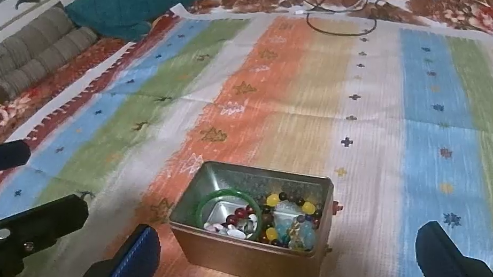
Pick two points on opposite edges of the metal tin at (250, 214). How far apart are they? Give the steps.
Physical size ≈ 11.1 cm
Edge pixels: (239, 276), (260, 168)
Size in pixels = √((260 - 239)² + (276 - 168)²) = 110 px
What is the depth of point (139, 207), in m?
0.37
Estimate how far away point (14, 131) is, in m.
0.49
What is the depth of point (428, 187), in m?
0.38
